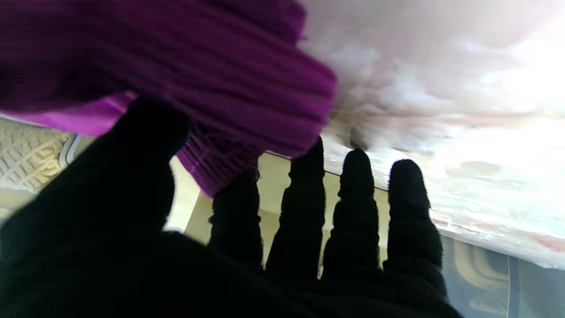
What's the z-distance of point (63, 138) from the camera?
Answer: The depth is 60.7 centimetres.
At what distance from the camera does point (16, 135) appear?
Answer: The depth is 57.9 centimetres.
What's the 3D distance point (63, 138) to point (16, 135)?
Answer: approx 9.7 centimetres
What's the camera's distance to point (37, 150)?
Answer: Point (37, 150) sits about 58.0 centimetres away.
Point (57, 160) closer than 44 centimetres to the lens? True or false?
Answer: false
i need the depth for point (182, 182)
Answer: Roughly 62.5 centimetres from the viewpoint.
